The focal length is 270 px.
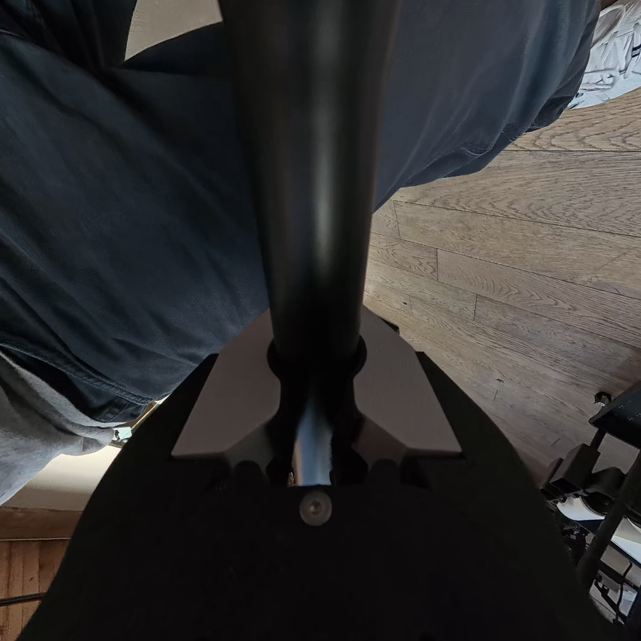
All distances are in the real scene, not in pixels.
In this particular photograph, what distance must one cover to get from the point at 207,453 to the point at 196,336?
18.2cm

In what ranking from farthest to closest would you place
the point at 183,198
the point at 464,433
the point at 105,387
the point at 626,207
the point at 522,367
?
the point at 522,367 → the point at 626,207 → the point at 105,387 → the point at 183,198 → the point at 464,433

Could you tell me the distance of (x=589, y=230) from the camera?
0.592 m

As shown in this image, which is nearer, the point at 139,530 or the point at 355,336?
the point at 139,530

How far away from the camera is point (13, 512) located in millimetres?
2463

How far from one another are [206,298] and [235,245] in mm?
48

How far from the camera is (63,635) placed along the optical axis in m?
0.037

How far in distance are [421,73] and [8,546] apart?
4350mm

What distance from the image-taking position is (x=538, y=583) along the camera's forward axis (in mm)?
42

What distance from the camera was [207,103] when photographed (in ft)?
0.500

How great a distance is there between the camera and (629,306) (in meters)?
0.650

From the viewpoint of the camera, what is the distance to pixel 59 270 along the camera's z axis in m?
0.161

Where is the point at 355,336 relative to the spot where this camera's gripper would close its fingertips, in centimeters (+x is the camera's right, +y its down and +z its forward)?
(1.2, 1.8, -7.2)

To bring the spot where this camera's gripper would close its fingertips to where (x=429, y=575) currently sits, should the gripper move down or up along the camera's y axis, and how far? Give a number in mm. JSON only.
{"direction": "down", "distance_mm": 53}

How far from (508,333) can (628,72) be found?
31.26 inches

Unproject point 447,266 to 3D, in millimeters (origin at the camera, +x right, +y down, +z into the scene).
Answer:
(459, -197, 974)

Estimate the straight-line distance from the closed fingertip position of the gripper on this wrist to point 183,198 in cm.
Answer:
10.7

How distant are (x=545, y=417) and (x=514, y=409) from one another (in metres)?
0.148

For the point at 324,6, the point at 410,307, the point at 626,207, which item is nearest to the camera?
the point at 324,6

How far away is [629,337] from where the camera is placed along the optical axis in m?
0.705

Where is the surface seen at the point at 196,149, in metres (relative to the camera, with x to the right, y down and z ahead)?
(-0.073, -0.102, 0.160)

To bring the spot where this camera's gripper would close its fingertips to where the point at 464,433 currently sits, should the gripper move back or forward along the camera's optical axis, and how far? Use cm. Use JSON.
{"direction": "back", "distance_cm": 8.6}

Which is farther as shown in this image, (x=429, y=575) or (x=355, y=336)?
(x=355, y=336)

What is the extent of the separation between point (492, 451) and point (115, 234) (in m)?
0.208

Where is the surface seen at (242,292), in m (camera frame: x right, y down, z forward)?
(-0.062, -0.022, 0.215)

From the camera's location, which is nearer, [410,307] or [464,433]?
[464,433]

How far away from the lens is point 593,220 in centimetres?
57.3
